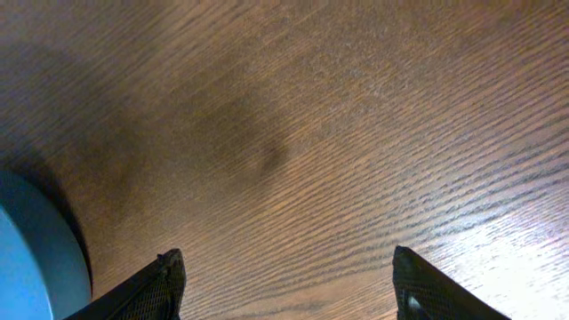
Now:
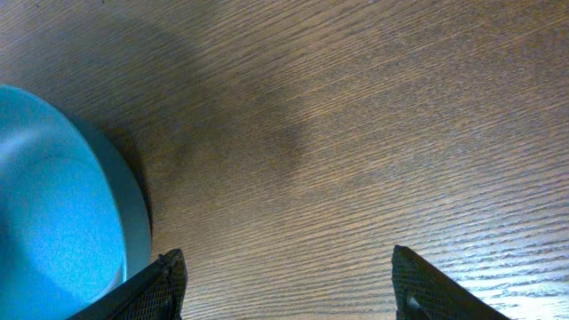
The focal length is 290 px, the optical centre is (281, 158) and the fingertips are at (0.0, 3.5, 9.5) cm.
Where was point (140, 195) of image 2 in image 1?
[71, 237]
